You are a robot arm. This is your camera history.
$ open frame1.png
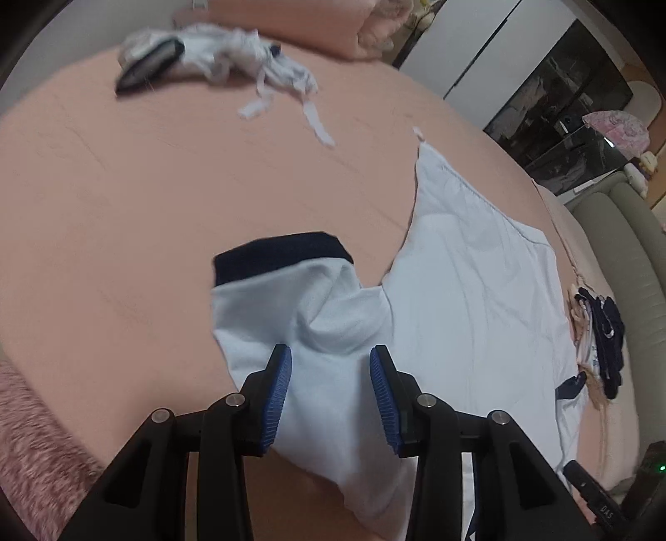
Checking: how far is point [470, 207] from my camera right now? I'd say 33.9 cm.
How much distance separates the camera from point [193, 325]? Maybe 12.8 cm.
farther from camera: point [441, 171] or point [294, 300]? Point [441, 171] is more distant.
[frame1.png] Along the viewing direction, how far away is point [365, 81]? The depth is 52.0 cm.
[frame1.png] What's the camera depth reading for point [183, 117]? Around 20.0 cm.
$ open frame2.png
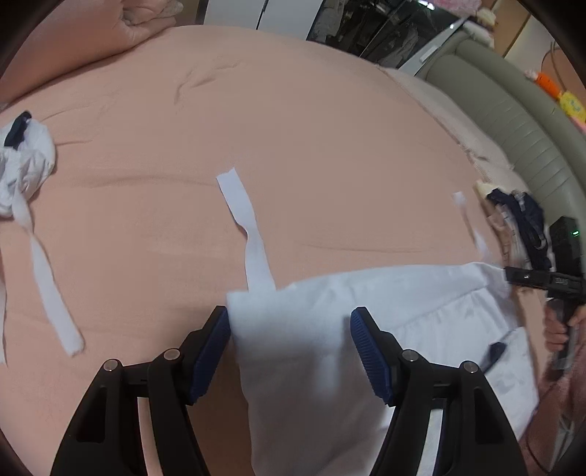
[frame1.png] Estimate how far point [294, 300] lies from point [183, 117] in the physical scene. Just about 24.7 cm.
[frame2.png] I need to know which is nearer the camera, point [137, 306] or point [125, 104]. Point [137, 306].
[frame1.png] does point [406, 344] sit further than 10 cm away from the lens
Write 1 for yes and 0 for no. 1
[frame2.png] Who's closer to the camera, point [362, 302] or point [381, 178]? Point [362, 302] is nearer.
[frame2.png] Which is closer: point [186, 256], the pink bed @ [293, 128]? Point [186, 256] is the nearer one.
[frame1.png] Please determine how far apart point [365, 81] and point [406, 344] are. roughly 68.1 cm
